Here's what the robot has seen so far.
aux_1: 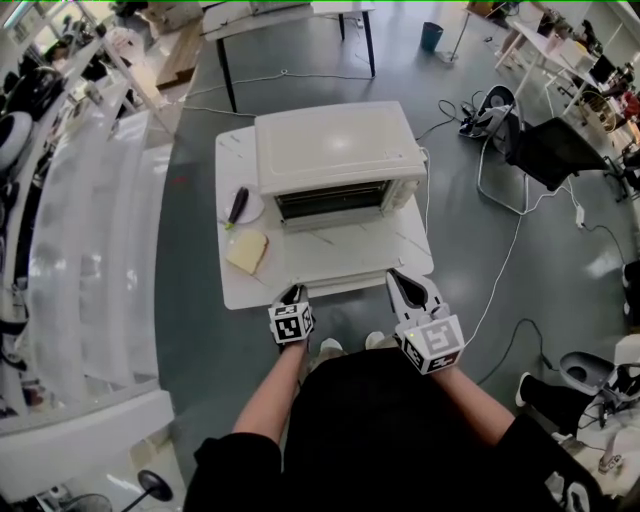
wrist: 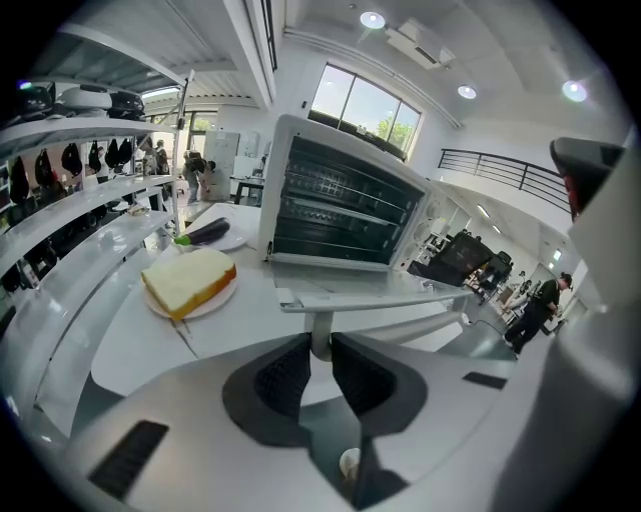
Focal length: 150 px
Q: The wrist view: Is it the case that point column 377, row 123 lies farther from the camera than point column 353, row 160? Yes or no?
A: Yes
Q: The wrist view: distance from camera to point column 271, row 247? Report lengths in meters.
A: 0.282 m
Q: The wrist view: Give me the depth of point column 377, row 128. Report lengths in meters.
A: 3.718 m
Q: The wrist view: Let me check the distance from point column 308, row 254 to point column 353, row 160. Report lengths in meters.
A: 0.208 m
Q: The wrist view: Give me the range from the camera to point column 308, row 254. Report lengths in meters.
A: 0.331 m
